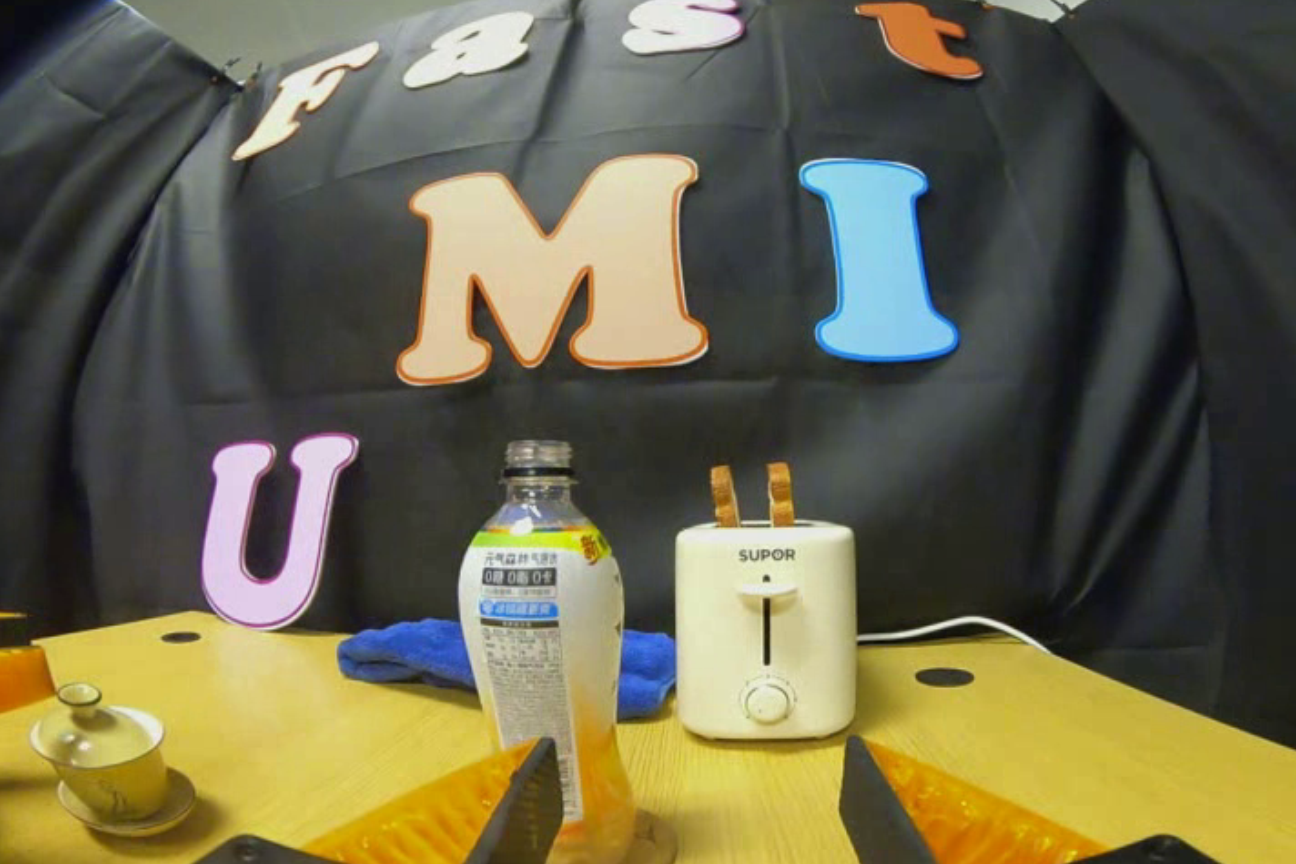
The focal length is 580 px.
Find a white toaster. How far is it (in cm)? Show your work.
Location: (765, 579)
Endpoints: (676, 631), (856, 631)
Size in pixels = 856 - 676 = 180 px
Physical size ≈ 12.8 cm
Depth = focal length × physical size / size in pixels = 580 × 12.8 / 180 = 41.2 cm
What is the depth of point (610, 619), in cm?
21.9
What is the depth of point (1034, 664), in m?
0.518
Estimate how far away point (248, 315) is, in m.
0.647
